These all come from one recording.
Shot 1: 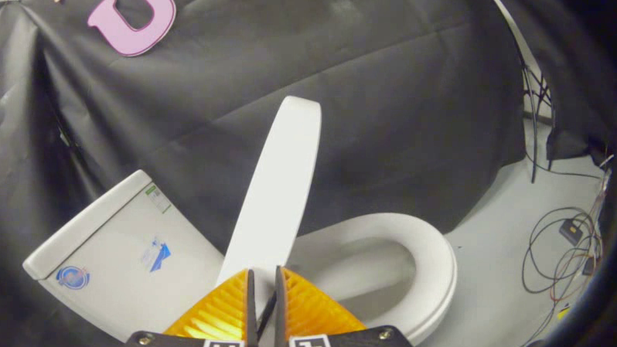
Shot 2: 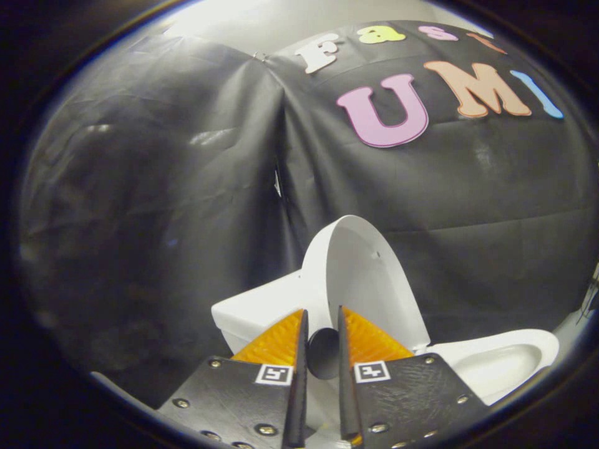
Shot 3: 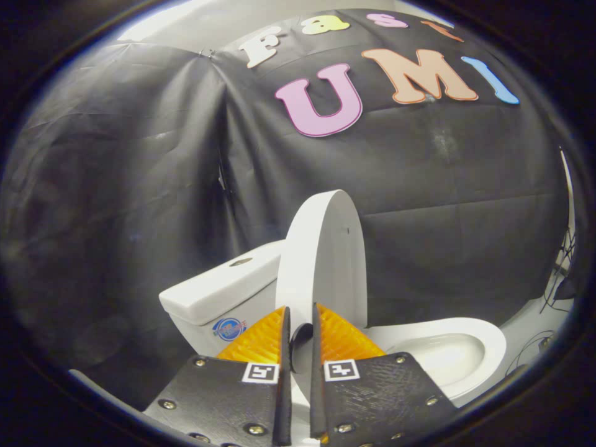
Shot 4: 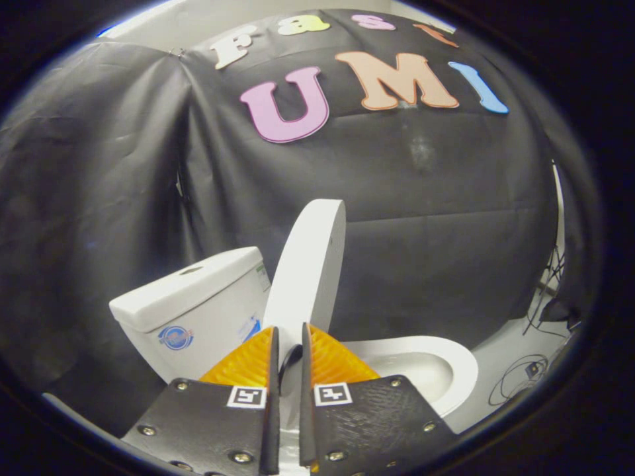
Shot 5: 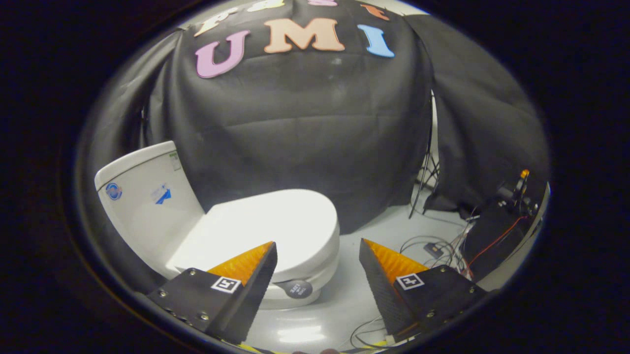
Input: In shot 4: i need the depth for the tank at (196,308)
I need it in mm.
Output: about 271 mm
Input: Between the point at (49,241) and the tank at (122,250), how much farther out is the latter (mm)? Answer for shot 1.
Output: about 118 mm
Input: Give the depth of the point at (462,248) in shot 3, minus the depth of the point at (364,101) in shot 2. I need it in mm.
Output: -142 mm
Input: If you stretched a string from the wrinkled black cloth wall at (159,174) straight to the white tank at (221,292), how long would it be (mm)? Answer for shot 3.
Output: about 511 mm
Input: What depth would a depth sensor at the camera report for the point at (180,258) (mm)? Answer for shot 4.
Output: about 634 mm
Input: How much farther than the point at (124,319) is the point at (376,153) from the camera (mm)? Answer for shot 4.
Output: about 424 mm
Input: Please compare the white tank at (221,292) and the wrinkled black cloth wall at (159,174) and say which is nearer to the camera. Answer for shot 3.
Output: the white tank
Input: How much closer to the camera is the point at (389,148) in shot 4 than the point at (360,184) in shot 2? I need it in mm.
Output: 107 mm
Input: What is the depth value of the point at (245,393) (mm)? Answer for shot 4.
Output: about 59 mm
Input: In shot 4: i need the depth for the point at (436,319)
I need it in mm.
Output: about 653 mm
